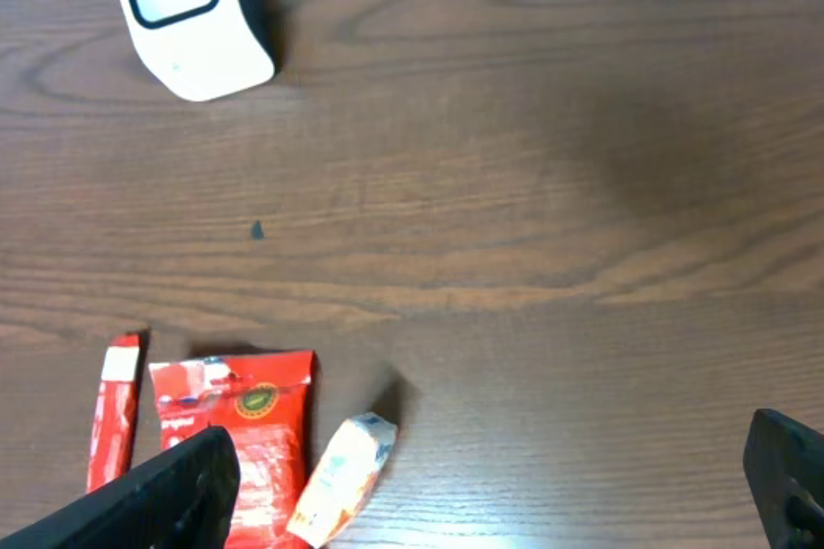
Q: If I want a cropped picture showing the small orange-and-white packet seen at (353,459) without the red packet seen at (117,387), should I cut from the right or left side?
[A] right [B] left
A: [B] left
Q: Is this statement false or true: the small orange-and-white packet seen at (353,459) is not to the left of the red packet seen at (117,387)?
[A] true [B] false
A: [A] true
